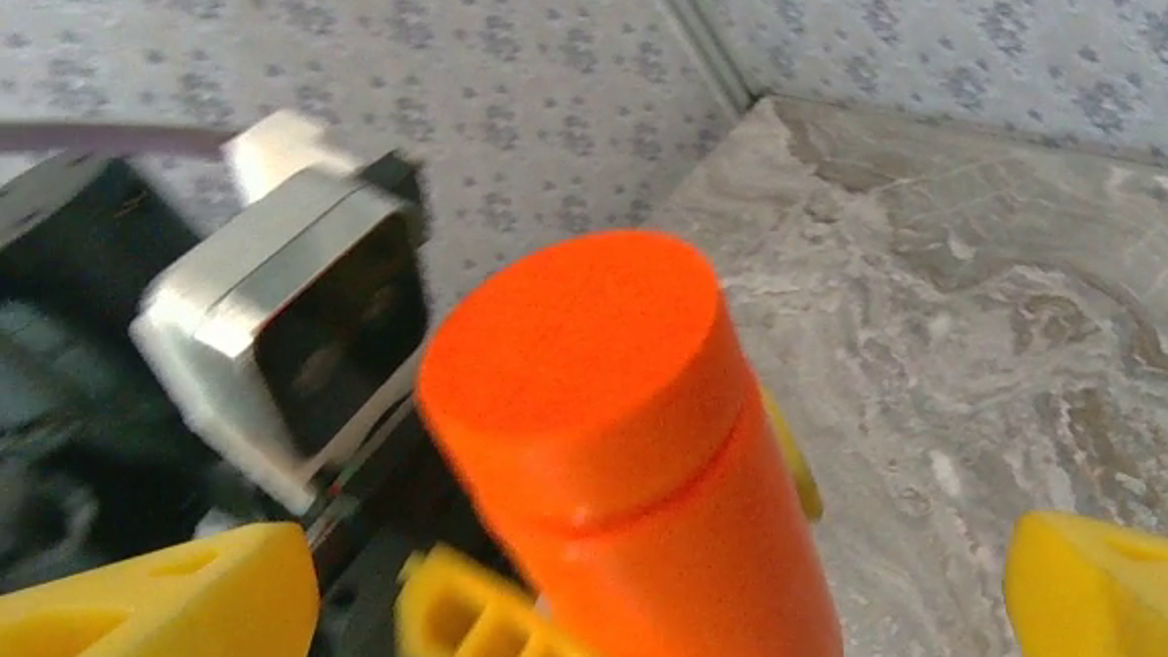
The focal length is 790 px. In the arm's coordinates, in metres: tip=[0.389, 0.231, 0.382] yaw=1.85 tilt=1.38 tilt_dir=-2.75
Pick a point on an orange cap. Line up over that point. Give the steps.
Orange cap: pixel (589, 378)
Going straight down, the gripper lands: below the image
Error right in the image ≈ -0.005 m
Error up in the image ≈ 0.023 m
Image right, in the arm's axes = (cos(yaw), sin(yaw)) = (cos(1.85), sin(1.85)) = (-0.276, 0.961)
Image up, in the arm's axes = (-sin(yaw), cos(yaw)) = (-0.961, -0.276)
Move = error right × image right + error up × image up = -0.005 × (-0.276, 0.961) + 0.023 × (-0.961, -0.276) = (-0.021, -0.011) m
New position = tip + move = (0.389, 0.231) + (-0.021, -0.011) = (0.368, 0.220) m
Distance to move = √((-0.021)² + (-0.011)²) = 0.024 m
Lined up to begin with (within 0.02 m)? 0.024 ≥ 0.02, so no
